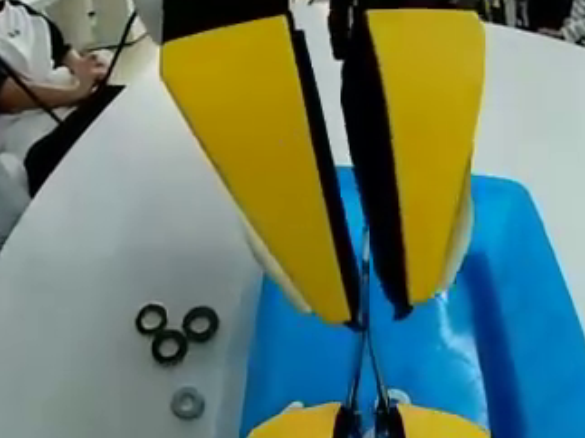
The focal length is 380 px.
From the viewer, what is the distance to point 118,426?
14.7cm

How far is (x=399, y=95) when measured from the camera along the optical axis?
2.15 inches

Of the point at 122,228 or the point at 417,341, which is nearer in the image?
the point at 417,341

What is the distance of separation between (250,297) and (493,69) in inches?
16.43

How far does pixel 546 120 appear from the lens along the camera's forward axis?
32.2 cm

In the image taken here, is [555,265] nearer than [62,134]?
Yes

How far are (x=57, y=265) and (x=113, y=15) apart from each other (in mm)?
3395

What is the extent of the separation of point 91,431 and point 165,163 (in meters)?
0.199

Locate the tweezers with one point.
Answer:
(379, 380)

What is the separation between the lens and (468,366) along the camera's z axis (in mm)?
155

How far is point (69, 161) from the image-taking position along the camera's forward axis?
0.303 metres

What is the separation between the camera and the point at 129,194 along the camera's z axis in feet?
0.861

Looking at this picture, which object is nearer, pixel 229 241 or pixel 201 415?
pixel 201 415

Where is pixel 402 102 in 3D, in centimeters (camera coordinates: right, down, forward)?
(1.6, -1.8, 5.5)

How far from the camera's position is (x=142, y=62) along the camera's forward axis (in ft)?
8.161

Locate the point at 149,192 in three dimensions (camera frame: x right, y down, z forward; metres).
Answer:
(-0.104, -0.019, 0.263)

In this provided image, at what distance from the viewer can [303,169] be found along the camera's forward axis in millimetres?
57

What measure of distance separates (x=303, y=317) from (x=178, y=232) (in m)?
0.100
